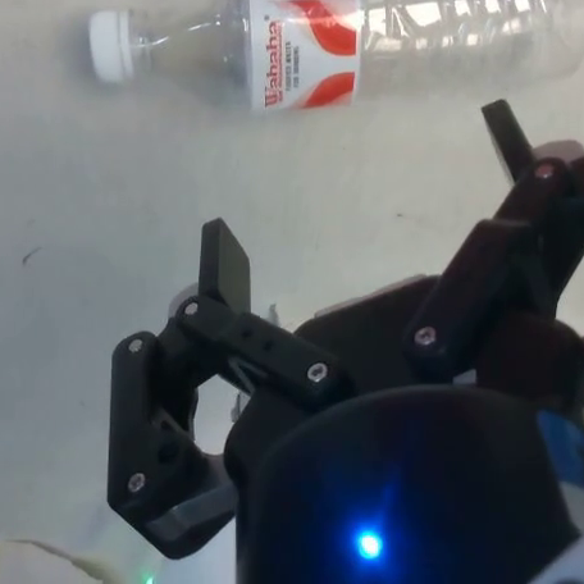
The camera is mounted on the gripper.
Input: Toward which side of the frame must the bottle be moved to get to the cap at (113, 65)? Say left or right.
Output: left
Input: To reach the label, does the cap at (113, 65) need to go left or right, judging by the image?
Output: right
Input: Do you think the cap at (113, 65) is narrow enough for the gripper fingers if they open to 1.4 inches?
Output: Yes.
